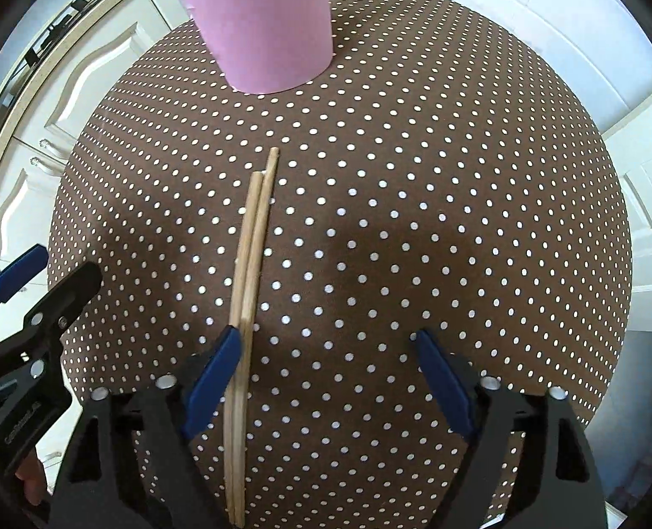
> How far is the spot at pixel x=192, y=114 from where the picture was taken? Use centimetres. Number only.
12.7
> The spot at pixel x=205, y=111 is how far from the camera? Use centimetres. Number only.
12.7
> Give me the range from the camera to the spot at pixel x=242, y=396. Use centimetres. Number only.
10.3
> distance camera the spot at pixel x=159, y=252
Use centimetres. Number only.
11.7
> In this picture, how far from the camera is the spot at pixel x=186, y=316? Use centimetres. Number only.
11.1
> How far do you reckon the spot at pixel x=186, y=316 is from the spot at pixel x=425, y=69? Use centimetres. Number only.
19.4
> What's the depth of the spot at pixel x=549, y=252 in this frame? Use centimetres. Number only.
9.9
